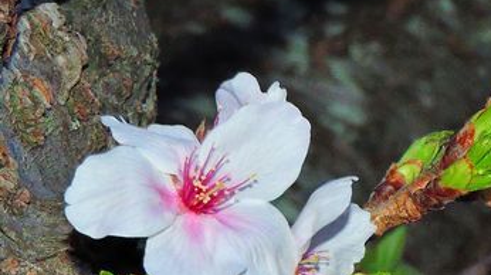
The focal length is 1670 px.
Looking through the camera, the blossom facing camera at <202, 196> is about 0.240 m away.
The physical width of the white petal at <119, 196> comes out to 0.016 m.
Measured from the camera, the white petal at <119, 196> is 0.235 m away.
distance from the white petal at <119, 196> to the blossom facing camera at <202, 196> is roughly 0.012 m
